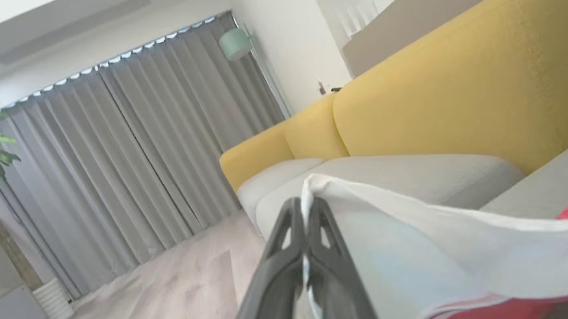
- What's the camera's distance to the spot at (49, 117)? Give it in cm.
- 333.3 centimetres or so.
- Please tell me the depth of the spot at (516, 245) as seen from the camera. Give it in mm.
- Somewhere near 97 millimetres.
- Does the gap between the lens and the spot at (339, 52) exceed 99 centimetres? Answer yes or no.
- yes
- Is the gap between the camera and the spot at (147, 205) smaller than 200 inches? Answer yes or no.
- yes
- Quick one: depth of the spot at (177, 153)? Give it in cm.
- Roughly 355.6 centimetres.
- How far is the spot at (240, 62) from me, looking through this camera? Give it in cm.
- 372.3 centimetres, roughly.
